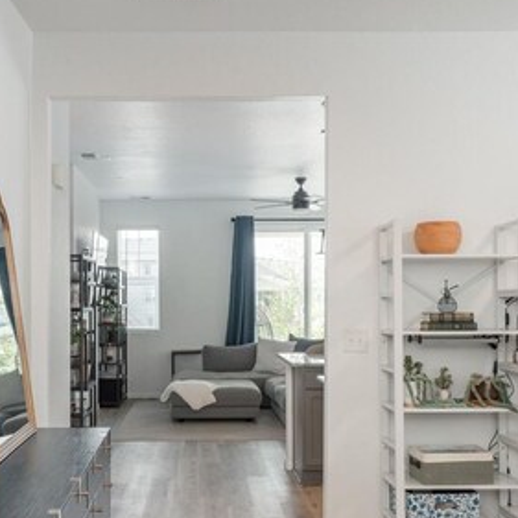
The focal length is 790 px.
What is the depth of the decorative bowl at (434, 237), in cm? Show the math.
Edges: (413, 237), (462, 237)
Physical span ≈ 24.4 cm
Span in the image = 462 − 413 = 49 px
Distance = focal length × physical span ÷ span in the image = 790 × 24.4 ÷ 49 = 393.4 cm
